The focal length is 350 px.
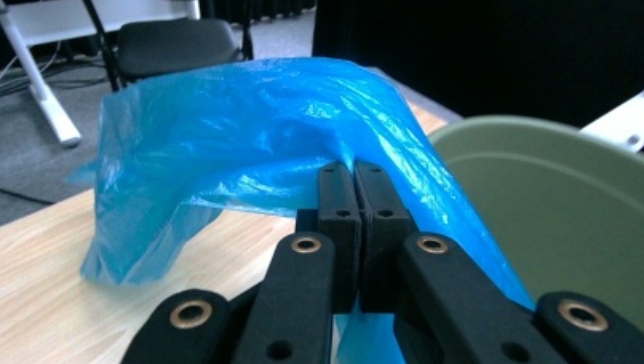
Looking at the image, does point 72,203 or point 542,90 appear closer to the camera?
point 72,203

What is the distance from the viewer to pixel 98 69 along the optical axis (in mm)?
1780

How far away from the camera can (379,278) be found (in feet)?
0.268

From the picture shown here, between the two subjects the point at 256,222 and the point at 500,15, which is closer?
the point at 256,222

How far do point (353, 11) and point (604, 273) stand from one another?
1399 millimetres

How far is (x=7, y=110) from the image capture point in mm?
1458

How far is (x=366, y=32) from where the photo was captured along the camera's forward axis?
153.7 centimetres

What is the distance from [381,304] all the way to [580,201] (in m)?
0.243

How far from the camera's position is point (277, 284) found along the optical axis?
6.1 centimetres

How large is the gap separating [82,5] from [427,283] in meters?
1.914

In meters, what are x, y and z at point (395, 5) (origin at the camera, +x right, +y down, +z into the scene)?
(0.293, -0.707, 1.381)

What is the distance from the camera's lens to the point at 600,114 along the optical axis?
110.5 cm

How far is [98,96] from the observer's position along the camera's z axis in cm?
161.0

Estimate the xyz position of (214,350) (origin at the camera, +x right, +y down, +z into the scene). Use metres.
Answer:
(-0.016, 0.025, 0.050)

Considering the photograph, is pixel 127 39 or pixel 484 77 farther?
pixel 484 77

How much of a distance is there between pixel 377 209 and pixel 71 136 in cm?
161.4

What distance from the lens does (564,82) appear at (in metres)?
1.122
